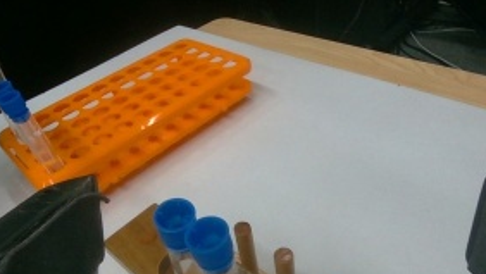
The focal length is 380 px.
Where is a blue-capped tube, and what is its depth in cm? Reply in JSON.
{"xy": [209, 242], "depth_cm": 13.7}
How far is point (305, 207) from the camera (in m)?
0.302
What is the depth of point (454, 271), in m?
0.242
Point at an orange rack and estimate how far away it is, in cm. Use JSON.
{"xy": [112, 124], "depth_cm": 34.8}
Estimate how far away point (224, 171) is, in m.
0.347
